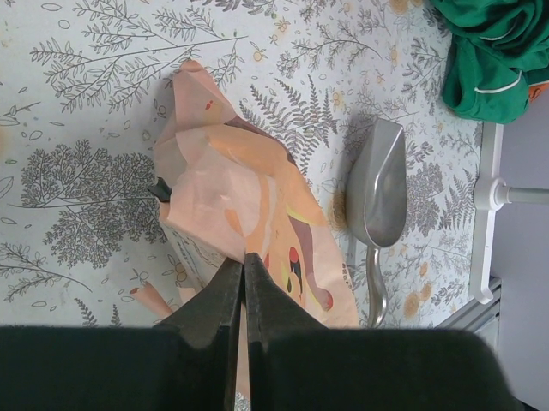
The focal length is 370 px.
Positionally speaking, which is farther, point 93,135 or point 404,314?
point 404,314

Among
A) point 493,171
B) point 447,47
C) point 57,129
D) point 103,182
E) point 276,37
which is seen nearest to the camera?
point 57,129

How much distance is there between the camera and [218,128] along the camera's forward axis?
0.218 metres

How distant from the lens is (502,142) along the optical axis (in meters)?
0.690

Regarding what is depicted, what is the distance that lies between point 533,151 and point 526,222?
127mm

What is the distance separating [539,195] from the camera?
575 mm

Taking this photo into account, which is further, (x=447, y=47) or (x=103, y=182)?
(x=447, y=47)

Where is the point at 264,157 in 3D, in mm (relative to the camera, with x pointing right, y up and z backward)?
(-6, 29, -224)

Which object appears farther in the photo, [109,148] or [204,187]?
[109,148]

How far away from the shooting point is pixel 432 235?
1.830ft

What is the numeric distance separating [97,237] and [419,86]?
433 mm

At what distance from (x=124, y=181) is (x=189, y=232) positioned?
0.156 m

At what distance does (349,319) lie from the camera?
28.7 centimetres

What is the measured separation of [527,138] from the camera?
2.174ft

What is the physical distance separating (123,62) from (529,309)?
803 mm

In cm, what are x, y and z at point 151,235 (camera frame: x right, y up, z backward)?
(-9.6, -2.3, -28.1)

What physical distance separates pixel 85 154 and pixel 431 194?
0.464 m

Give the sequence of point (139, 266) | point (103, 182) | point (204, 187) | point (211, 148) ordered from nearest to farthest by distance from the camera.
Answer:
point (204, 187), point (211, 148), point (103, 182), point (139, 266)

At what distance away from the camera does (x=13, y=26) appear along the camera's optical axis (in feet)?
0.692

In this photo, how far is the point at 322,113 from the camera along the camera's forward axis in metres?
0.385

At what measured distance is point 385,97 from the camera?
451 millimetres

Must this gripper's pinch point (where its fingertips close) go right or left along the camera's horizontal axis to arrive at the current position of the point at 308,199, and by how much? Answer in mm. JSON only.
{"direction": "right", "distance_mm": 37}

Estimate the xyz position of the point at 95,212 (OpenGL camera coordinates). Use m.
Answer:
(-0.127, -0.005, -0.252)

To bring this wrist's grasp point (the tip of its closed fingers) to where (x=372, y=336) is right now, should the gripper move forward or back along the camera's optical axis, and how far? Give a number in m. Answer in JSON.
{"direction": "back", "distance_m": 0.115}

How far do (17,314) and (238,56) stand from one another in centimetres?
25.7

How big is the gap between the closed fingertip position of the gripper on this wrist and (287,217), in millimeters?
109

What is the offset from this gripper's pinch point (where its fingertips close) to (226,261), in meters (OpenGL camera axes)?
(-0.004, 0.001, 0.025)
